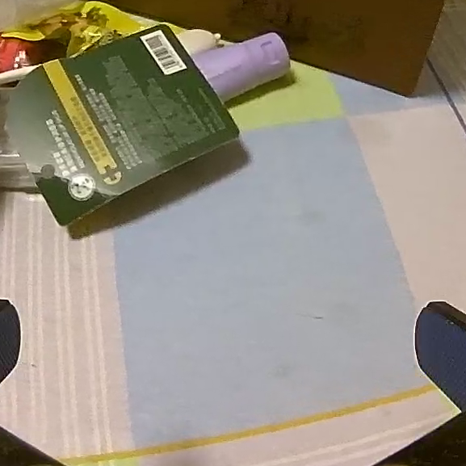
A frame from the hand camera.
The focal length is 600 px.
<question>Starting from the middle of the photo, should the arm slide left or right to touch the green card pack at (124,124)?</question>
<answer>Left.</answer>
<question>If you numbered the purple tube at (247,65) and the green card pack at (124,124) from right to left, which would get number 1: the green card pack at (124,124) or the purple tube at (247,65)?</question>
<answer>The purple tube.</answer>
